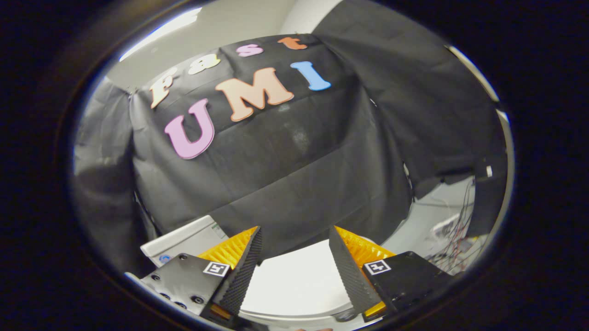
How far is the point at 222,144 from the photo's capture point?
2.127 ft

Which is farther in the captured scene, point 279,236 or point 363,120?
point 363,120

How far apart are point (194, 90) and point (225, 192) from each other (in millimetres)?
700

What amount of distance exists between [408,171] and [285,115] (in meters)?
0.901

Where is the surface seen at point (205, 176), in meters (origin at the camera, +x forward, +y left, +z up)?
(0.630, 0.442, -0.028)

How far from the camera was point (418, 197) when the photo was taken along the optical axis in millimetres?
839

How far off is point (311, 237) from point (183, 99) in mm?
1137

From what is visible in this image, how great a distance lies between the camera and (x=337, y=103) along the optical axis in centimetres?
76.8

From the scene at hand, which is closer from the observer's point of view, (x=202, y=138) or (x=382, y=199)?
(x=202, y=138)

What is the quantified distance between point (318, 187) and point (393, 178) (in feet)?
1.648

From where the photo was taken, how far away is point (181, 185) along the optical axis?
59.5 cm

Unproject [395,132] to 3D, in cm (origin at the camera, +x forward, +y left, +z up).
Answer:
(79.7, -63.1, 28.9)

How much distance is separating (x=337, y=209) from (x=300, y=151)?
1.268 ft

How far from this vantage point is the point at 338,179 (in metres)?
0.755

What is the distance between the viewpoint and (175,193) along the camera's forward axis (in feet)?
1.898

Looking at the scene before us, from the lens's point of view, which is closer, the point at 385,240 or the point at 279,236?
the point at 279,236

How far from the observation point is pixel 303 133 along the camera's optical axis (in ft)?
2.380

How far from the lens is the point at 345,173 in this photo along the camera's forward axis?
30.07 inches

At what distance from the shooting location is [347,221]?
2.438 feet

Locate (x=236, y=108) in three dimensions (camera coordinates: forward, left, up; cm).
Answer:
(64.7, 30.2, 35.9)

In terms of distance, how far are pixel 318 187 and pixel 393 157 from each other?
21.43 inches
